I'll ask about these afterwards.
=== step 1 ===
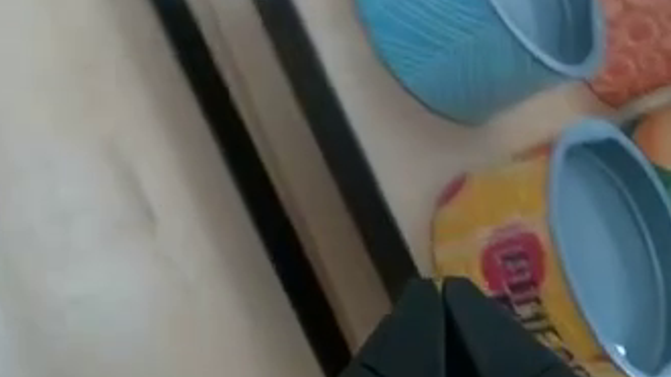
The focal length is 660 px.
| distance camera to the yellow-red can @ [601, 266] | 155 mm. |
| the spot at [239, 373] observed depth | 161 mm. |
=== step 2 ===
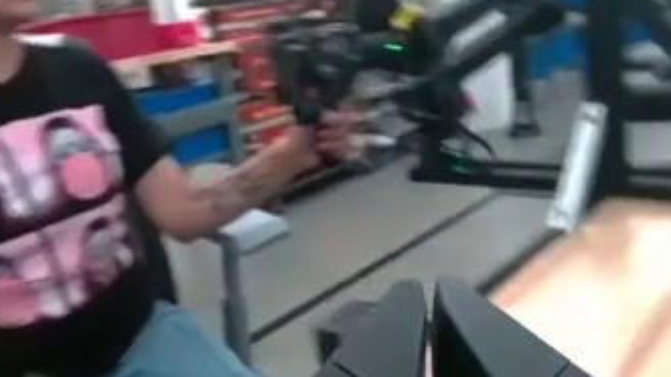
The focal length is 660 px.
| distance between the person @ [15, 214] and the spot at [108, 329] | 223 mm. |
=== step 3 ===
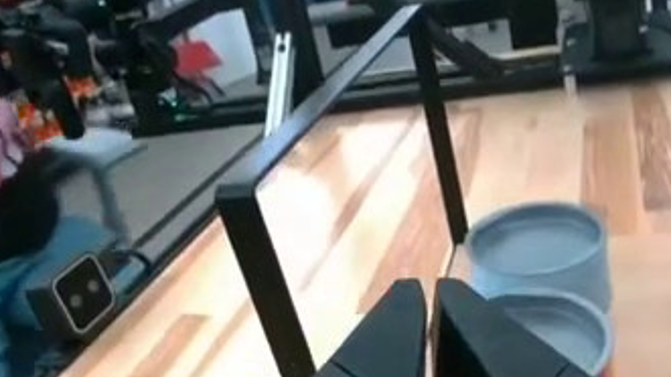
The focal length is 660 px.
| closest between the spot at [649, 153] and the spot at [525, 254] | The spot at [525, 254]. |
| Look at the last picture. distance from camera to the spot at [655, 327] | 275 mm. |
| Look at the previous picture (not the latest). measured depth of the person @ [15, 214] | 893 mm. |
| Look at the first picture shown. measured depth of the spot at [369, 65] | 162 mm. |
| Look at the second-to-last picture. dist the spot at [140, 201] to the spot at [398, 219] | 2417 mm. |
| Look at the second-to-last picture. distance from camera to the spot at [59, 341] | 954 mm. |
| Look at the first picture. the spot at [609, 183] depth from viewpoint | 167 mm. |
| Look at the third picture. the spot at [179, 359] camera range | 418 mm. |
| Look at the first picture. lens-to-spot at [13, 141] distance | 144 mm. |
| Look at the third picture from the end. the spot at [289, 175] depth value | 182 mm. |
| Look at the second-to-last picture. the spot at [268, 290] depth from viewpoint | 2748 mm. |
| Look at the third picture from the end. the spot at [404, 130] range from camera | 164 mm. |
